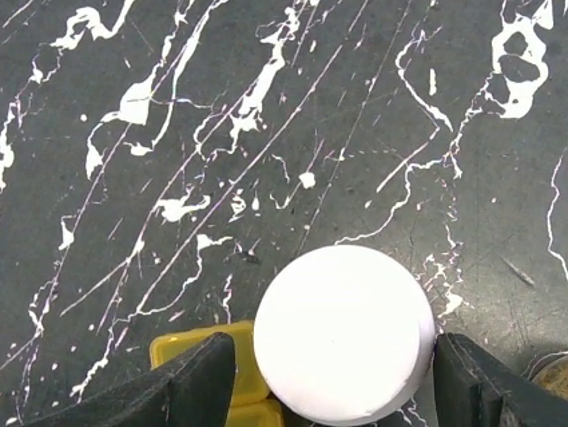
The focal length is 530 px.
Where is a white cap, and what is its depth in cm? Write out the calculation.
Position in the image: (344, 324)
Edge pixels: (303, 416), (384, 255)
Size in the image = √((384 − 303)² + (416 − 255)²) = 180 px
Physical size ≈ 4.2 cm
Distance = focal length × physical size ÷ size in the image = 530 × 4.2 ÷ 180 = 12.4 cm
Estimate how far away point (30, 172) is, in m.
0.218
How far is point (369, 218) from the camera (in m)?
0.211
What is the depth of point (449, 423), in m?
0.128
